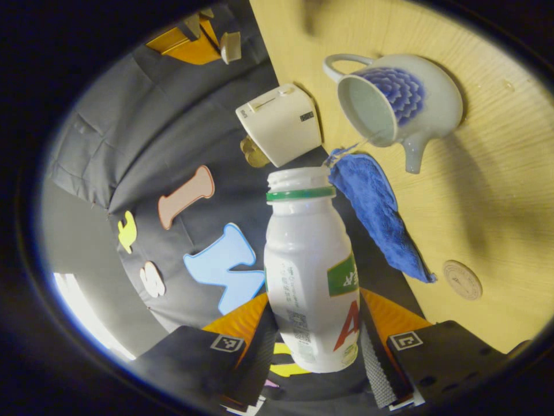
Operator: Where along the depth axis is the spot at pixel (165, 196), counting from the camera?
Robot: 0.719 m.
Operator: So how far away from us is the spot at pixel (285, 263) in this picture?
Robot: 0.088 m.
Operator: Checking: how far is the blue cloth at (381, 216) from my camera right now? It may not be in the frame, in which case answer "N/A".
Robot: 0.328 m.
